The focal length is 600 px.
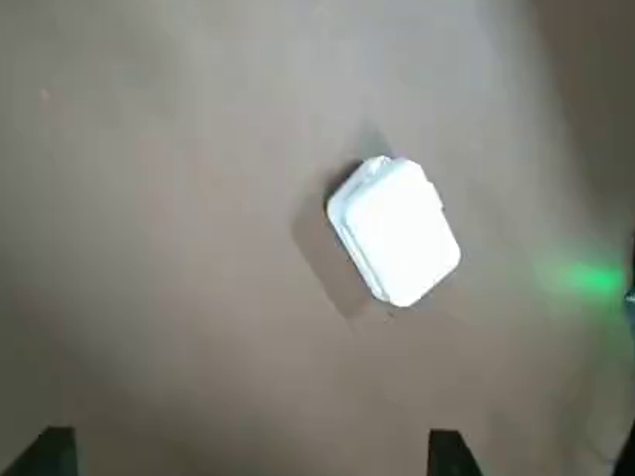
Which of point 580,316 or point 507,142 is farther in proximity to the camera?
point 580,316

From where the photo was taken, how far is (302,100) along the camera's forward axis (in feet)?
1.476

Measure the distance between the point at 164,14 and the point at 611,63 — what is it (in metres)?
0.637

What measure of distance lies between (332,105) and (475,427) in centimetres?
38.0

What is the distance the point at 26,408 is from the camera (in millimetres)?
330

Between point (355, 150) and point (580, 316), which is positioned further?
point (580, 316)

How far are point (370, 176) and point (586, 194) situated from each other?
0.428 metres

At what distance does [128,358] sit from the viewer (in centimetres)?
37.0

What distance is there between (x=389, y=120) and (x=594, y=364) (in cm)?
51.2

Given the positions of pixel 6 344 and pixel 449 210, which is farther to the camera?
pixel 449 210

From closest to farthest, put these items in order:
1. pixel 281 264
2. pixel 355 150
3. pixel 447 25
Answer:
pixel 281 264
pixel 355 150
pixel 447 25

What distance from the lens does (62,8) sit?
0.329 metres

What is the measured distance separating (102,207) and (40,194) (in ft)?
0.120

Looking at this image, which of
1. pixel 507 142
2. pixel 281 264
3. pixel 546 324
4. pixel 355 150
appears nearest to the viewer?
pixel 281 264

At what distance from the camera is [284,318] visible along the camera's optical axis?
1.485ft

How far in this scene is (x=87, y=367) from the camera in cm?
35.2

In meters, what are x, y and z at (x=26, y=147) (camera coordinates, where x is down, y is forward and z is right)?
(-0.050, 0.322, -0.160)

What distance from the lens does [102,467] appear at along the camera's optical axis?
1.188ft

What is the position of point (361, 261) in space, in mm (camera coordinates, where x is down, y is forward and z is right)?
(18, 474, 34)

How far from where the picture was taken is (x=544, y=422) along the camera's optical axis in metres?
0.737

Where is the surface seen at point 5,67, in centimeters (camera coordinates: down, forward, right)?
(-9.2, 31.2, -16.7)

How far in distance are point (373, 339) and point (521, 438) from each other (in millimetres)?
299

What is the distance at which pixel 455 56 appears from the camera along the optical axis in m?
0.570
